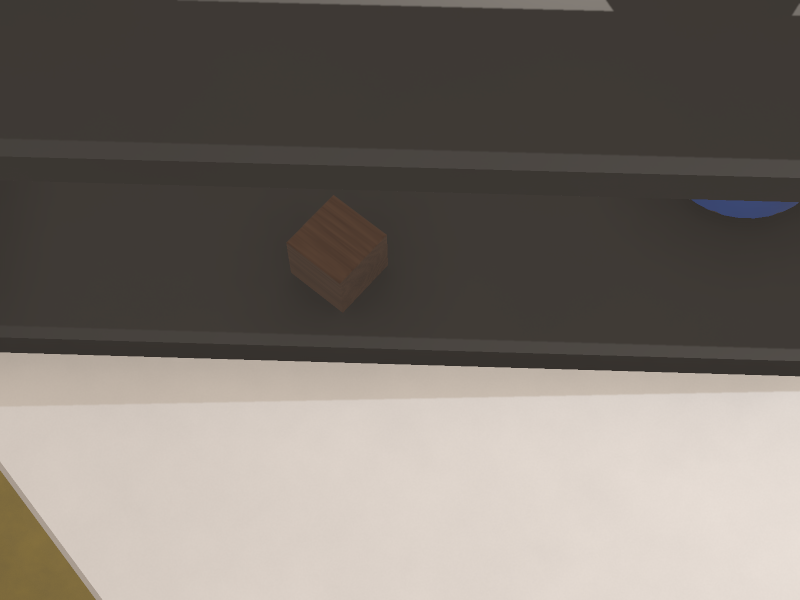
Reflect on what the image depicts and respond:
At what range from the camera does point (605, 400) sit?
64.4cm

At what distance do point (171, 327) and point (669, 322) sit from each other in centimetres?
20.4

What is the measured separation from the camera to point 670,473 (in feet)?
2.069

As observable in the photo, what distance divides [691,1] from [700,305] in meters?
0.157

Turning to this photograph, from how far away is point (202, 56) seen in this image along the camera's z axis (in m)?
0.522

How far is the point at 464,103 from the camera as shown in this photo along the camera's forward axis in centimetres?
51.3

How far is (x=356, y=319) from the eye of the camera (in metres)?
0.643

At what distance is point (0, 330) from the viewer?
643 millimetres

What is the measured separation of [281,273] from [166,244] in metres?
0.051

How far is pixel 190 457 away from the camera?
2.085 ft

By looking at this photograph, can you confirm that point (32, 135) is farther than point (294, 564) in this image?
No

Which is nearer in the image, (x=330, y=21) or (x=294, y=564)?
(x=330, y=21)

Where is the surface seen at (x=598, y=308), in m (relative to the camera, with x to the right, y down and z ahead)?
(0.082, 0.004, 0.645)

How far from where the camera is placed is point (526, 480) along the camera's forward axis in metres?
0.630

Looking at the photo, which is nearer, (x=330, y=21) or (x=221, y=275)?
(x=330, y=21)

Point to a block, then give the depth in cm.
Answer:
(337, 253), 62.4 cm

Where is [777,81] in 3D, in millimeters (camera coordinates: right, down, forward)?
(125, -72, 516)

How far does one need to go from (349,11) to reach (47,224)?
200 mm
